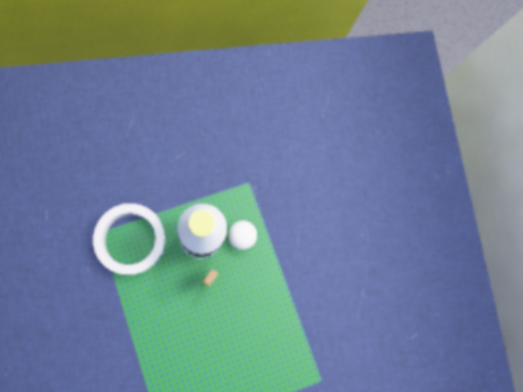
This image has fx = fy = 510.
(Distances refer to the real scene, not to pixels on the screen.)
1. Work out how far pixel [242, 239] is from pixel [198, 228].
14.7cm
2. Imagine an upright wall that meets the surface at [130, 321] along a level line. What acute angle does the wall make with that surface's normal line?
2°
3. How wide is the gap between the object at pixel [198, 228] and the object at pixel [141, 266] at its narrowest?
2.2cm
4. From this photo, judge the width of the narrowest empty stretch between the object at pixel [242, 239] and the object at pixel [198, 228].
1.0cm
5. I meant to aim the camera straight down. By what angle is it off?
13°
